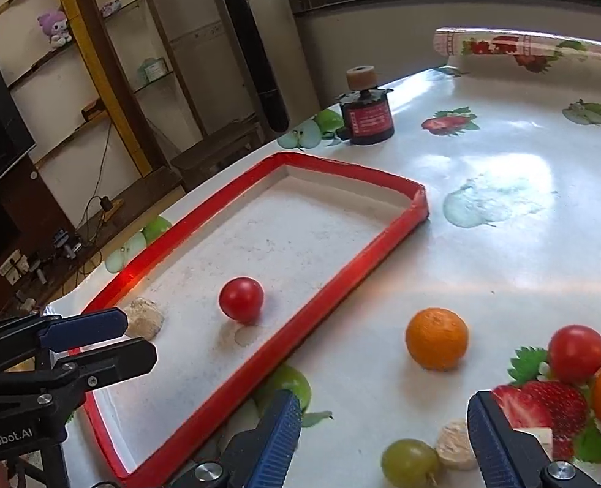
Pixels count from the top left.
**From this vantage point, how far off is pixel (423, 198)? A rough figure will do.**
28 cm.

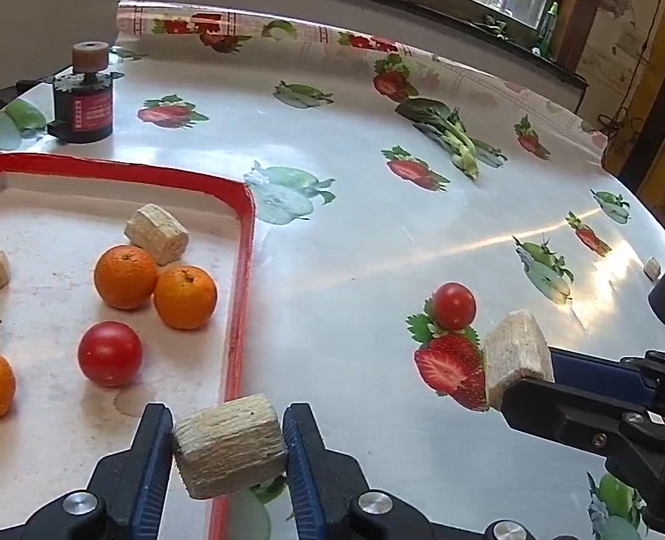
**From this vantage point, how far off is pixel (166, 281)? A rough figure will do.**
23 cm.

